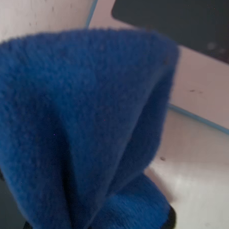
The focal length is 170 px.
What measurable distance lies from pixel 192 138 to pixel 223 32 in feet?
0.186

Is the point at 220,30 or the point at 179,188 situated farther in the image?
the point at 179,188

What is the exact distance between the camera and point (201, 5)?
10.3 centimetres

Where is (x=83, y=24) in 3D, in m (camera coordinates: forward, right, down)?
(0.106, -0.020, -0.053)

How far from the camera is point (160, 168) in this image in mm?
127

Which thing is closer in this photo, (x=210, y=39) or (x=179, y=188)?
(x=210, y=39)

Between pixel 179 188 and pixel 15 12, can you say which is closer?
pixel 15 12

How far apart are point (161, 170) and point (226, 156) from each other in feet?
0.125

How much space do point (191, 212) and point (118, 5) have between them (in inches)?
5.39

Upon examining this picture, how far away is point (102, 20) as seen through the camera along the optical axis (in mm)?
105

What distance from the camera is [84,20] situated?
0.345 ft

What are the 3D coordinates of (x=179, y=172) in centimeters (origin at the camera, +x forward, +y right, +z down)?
(12.7, 4.2, 3.6)

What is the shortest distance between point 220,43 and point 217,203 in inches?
3.73

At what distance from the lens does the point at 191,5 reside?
0.338 feet

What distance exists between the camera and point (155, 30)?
105mm

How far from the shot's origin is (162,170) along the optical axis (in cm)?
12.8

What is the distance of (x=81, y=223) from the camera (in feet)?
0.220
